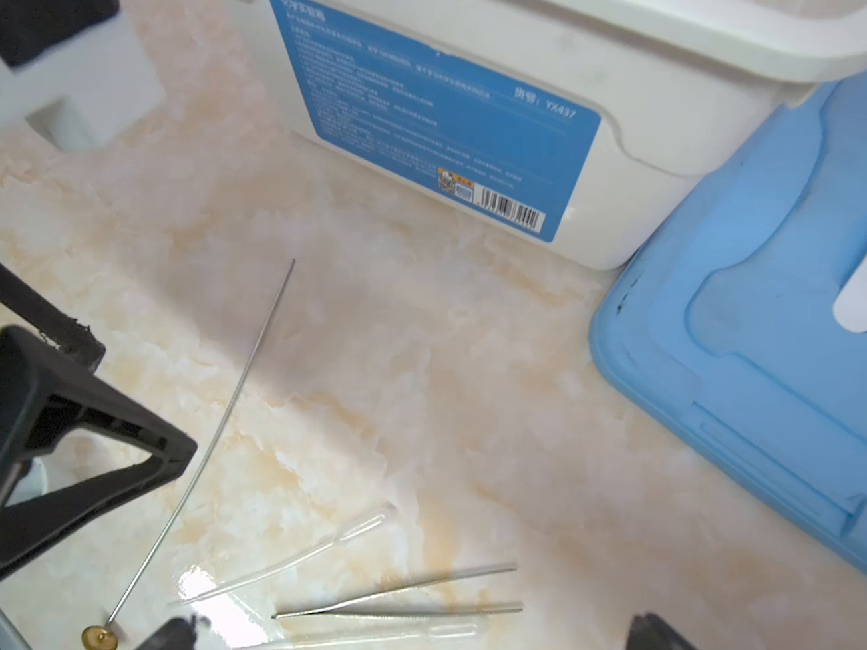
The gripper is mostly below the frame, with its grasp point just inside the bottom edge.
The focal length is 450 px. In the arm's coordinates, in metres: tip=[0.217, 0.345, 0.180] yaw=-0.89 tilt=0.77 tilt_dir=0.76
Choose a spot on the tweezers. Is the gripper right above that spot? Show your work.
Tweezers: at (350, 603)
Going straight down, the gripper lands at: (425, 575)
Error right in the picture ~ -0.044 m
Error up in the picture ~ -0.015 m
Picture right, in the arm's axes = (cos(yaw), sin(yaw)) = (cos(-0.89), sin(-0.89)) = (0.629, -0.777)
Picture up, in the arm's axes = (-sin(yaw), cos(yaw)) = (0.777, 0.629)
Move = error right * picture right + error up * picture up = -0.044 * (0.629, -0.777) + (-0.015) * (0.777, 0.629) = (-0.039, 0.025) m
New position = tip + move = (0.217, 0.345) + (-0.039, 0.025) = (0.178, 0.370) m
Distance to move = sqrt((-0.039)**2 + 0.025**2) = 0.046 m
Lined up (within 0.02 m)? 0.046 >= 0.02, so no
